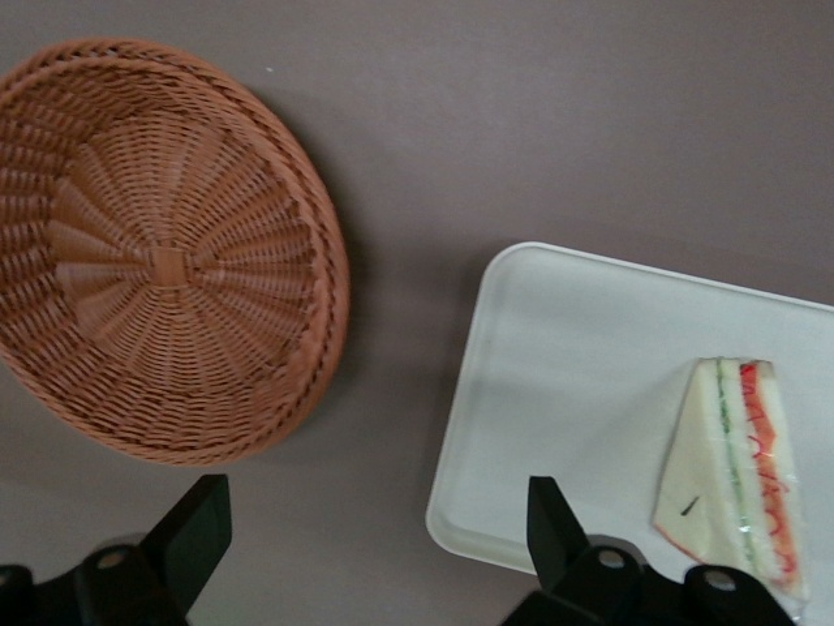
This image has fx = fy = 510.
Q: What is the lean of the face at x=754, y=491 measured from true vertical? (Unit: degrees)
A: 42 degrees.
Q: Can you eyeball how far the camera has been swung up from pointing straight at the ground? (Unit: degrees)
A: 18 degrees.
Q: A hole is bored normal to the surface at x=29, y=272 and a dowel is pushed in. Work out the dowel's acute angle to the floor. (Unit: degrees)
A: 32 degrees.
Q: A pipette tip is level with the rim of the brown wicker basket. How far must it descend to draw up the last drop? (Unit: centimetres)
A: 4.6 centimetres.
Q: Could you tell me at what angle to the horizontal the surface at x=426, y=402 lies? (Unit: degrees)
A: 0 degrees.
